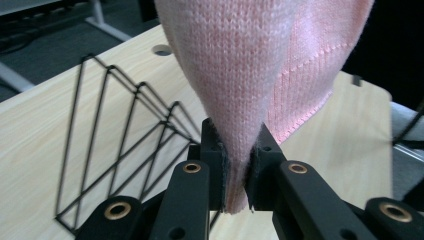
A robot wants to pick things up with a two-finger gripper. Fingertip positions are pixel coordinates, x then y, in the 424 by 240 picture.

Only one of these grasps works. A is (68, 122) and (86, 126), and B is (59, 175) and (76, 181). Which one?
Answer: A

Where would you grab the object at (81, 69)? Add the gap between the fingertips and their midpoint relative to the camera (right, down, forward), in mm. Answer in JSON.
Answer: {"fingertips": [[67, 104], [90, 108]], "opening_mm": 29, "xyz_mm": [-163, -17, 265]}

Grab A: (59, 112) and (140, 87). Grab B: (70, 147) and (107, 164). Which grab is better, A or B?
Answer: A

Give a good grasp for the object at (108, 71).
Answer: [[59, 130], [117, 77]]

